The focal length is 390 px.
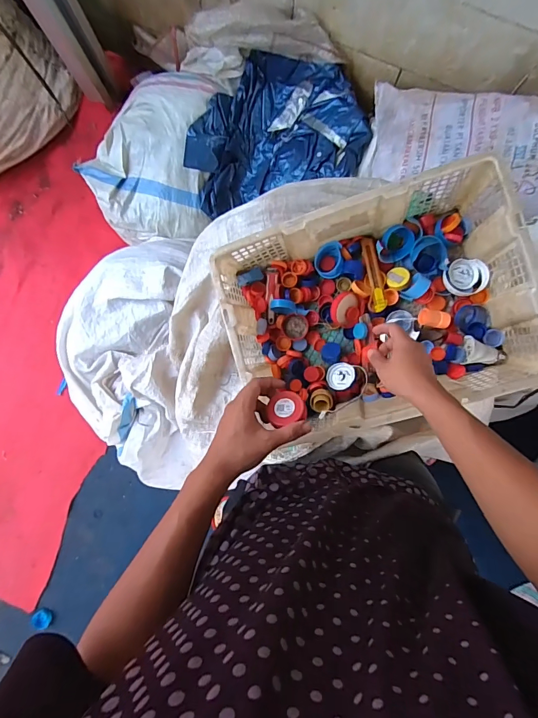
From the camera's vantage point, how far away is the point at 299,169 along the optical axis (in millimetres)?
1142

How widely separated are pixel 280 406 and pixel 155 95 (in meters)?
1.117

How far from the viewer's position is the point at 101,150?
3.915ft

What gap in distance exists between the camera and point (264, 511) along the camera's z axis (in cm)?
47.0

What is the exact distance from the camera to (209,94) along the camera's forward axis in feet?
3.772

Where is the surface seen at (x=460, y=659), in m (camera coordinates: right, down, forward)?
(0.113, 0.177, 0.227)

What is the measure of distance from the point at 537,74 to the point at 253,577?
1241mm

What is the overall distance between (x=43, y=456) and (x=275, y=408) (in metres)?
1.311

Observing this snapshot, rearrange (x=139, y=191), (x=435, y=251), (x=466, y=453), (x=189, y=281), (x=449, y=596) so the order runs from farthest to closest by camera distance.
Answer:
(x=139, y=191), (x=189, y=281), (x=435, y=251), (x=466, y=453), (x=449, y=596)

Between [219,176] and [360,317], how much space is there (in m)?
0.743

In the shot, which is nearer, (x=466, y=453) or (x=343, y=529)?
(x=343, y=529)

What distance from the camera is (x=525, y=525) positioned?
0.382 metres

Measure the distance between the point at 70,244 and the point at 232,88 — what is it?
0.857 metres

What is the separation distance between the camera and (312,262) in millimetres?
756

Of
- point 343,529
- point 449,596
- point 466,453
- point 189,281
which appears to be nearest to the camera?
point 449,596

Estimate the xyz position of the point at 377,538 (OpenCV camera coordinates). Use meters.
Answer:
(0.107, 0.178, 0.382)

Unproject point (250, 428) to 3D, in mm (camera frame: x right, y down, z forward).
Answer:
(-23, 86, 483)

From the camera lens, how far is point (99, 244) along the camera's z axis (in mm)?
1582

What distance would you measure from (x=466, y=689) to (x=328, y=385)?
0.555m

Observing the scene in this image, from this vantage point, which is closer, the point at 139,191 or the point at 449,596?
the point at 449,596

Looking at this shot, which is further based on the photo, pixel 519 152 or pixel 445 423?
pixel 519 152

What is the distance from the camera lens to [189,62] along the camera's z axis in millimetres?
1220

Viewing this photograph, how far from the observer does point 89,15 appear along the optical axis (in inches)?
49.69
